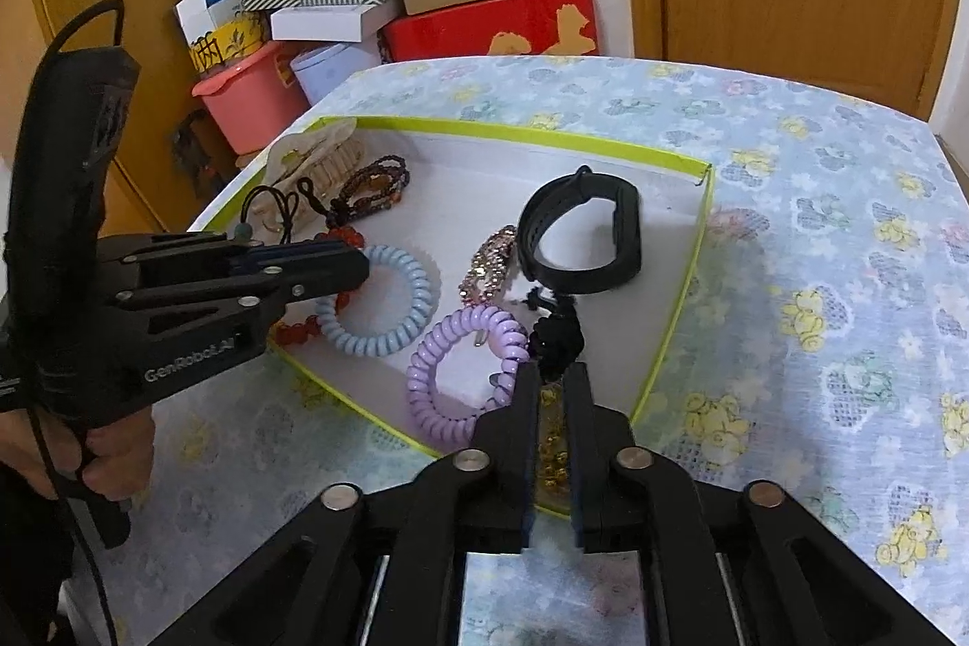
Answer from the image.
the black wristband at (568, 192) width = 5.2 centimeters
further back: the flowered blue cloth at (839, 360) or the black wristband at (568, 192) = the black wristband
